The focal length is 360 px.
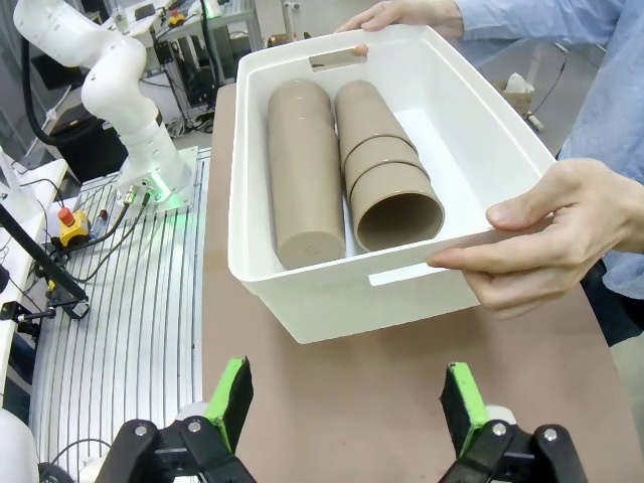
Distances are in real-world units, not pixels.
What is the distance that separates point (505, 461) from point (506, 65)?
366.4 centimetres

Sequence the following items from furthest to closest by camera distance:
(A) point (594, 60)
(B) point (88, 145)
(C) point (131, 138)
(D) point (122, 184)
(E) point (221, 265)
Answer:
(A) point (594, 60) → (B) point (88, 145) → (D) point (122, 184) → (C) point (131, 138) → (E) point (221, 265)

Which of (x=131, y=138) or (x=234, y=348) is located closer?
(x=234, y=348)

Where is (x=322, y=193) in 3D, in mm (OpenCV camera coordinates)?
(1, -56, 318)

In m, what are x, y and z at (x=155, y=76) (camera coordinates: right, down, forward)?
(-1.258, -1.356, 2.269)

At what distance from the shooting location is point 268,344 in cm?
48.4

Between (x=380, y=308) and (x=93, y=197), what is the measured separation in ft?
3.27

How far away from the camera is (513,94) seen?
2.06m

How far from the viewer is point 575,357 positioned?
41.4cm

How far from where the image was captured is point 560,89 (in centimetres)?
259.6

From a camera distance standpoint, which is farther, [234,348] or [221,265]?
[221,265]

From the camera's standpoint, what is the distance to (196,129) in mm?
2438

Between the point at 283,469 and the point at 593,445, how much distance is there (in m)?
0.42

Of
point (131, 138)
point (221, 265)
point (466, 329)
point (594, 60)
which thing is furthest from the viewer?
point (594, 60)

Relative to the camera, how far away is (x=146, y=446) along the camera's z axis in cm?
8.2

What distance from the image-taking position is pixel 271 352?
477 millimetres

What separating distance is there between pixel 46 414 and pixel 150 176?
0.62m

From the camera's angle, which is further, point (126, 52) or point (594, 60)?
point (594, 60)

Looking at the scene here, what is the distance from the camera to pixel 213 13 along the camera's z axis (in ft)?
6.47

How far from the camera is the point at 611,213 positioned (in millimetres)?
162

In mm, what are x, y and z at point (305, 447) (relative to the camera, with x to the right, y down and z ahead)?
(-20, 237, 400)

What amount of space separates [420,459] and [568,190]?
1.162ft

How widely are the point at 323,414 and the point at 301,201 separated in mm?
272
